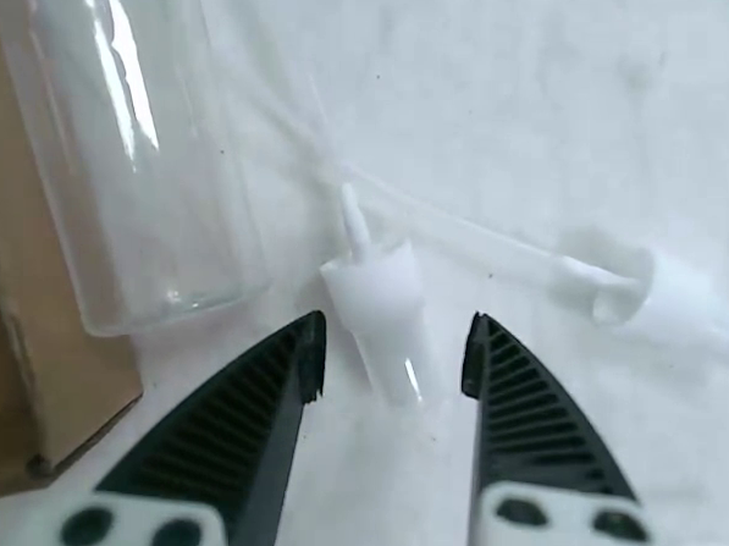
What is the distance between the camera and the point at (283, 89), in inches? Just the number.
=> 5.9
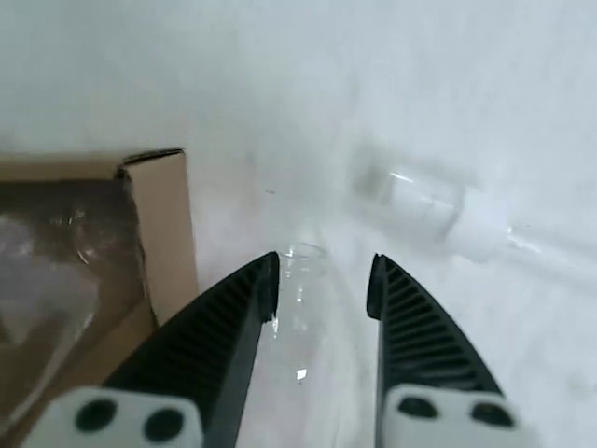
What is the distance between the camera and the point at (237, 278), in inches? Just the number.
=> 4.9
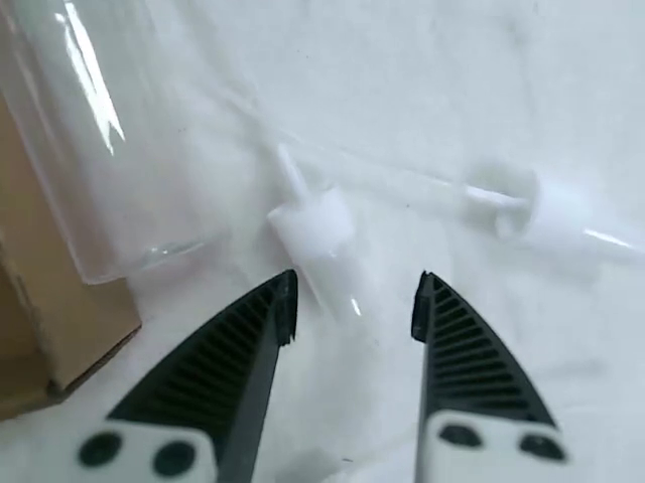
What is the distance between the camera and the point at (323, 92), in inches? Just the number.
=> 5.9
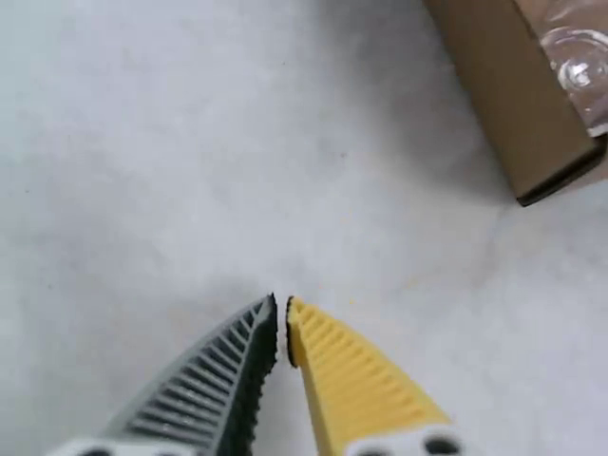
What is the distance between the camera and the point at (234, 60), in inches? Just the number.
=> 6.4
